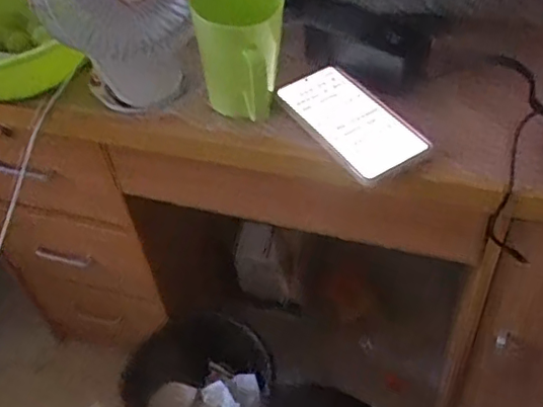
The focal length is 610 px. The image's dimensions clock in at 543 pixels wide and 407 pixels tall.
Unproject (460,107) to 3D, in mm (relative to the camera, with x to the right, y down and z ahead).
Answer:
(188, -95, 603)

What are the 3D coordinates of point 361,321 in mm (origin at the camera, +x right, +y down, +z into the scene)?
(184, 242, 1237)

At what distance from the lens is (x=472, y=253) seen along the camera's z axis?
68.1 cm

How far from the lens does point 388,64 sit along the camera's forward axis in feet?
2.021

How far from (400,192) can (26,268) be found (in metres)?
0.750

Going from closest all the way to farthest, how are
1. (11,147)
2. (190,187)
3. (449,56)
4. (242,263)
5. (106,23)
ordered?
(106,23) < (449,56) < (190,187) < (11,147) < (242,263)

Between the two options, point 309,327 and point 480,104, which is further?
point 309,327

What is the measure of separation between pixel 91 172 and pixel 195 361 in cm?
42.3

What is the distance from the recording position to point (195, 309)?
3.373 feet

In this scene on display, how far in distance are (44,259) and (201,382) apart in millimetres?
339

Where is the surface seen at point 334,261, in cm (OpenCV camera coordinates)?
(11.9, 11.0, 114.3)

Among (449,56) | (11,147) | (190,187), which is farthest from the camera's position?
(11,147)

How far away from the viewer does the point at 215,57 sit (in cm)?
56.0

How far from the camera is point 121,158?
74.1cm

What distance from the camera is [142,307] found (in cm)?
105.1

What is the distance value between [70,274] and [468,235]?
681 millimetres

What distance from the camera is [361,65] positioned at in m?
0.639

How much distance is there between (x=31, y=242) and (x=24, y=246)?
0.024m

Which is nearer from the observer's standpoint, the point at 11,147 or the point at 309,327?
the point at 11,147

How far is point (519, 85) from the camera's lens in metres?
0.564

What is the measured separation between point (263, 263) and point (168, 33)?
0.635 m

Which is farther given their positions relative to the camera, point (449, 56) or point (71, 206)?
point (71, 206)

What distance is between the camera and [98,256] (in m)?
0.982
